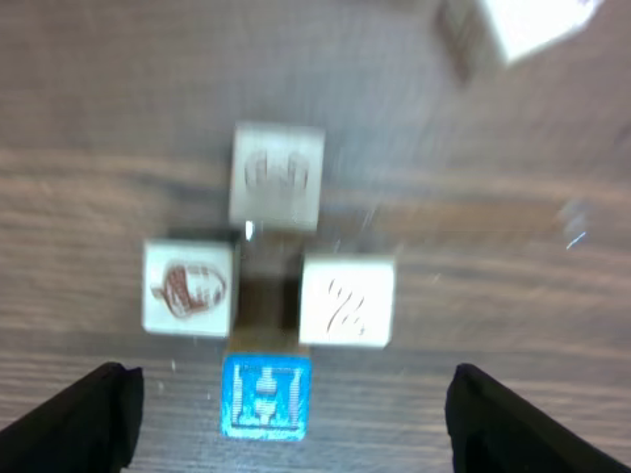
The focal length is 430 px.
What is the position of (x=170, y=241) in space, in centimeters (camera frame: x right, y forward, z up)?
(-5.8, 16.6, -0.2)

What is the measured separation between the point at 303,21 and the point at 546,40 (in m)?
0.083

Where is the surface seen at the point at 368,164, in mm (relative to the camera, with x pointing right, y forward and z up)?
(20, 169, 28)

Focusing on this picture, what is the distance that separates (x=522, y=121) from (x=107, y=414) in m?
0.172

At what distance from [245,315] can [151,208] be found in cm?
5.7

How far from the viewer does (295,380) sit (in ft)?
0.455

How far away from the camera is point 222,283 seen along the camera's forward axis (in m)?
0.139

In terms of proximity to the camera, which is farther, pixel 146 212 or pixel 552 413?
pixel 552 413

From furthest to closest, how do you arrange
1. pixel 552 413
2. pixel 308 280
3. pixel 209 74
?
pixel 552 413
pixel 209 74
pixel 308 280

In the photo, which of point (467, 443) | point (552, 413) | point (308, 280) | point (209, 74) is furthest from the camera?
point (552, 413)

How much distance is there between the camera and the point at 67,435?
0.064 m

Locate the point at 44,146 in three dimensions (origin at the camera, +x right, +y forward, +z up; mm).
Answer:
(-107, 159, 36)

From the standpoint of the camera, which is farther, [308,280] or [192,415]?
[192,415]

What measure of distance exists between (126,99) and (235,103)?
1.68 inches

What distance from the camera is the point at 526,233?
6.95 inches

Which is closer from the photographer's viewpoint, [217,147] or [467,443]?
[467,443]

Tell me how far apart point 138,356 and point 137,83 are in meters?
0.109

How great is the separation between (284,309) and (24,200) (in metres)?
0.113

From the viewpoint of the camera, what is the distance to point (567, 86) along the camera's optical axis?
0.566ft

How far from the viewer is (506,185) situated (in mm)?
174

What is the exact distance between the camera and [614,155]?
0.579 feet

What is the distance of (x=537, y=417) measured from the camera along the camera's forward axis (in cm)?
7.1

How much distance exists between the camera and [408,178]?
0.560ft
